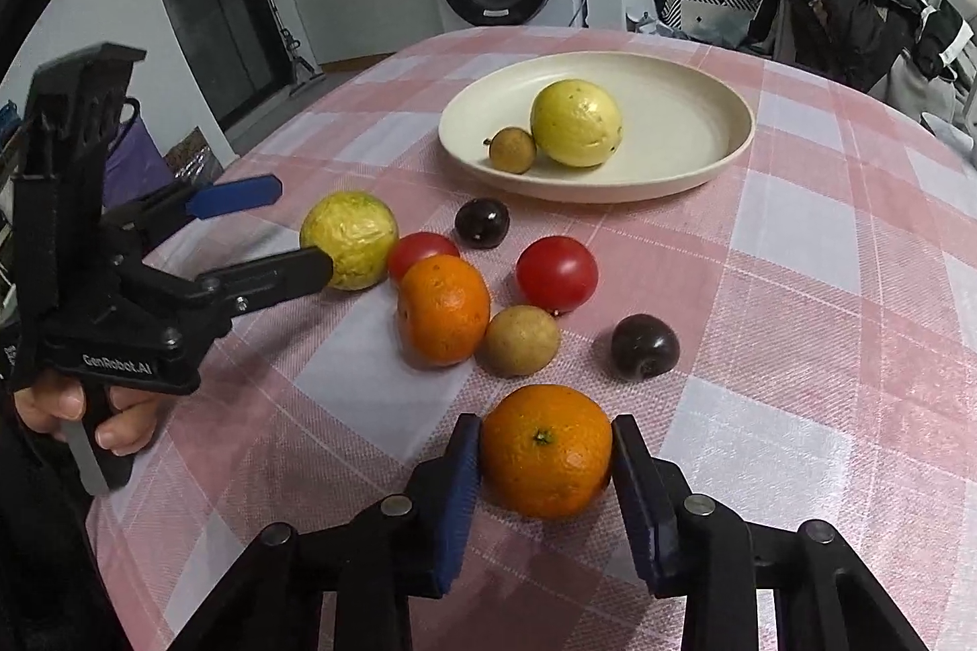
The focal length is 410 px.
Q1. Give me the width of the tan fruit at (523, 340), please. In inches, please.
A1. about 1 in

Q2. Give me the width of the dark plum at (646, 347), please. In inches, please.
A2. about 1 in

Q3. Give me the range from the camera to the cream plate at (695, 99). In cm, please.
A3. about 23 cm

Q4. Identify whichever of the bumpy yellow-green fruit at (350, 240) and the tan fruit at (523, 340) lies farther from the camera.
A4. the bumpy yellow-green fruit

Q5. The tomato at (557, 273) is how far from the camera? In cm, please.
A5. about 14 cm

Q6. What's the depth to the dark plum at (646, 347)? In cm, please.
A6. about 12 cm

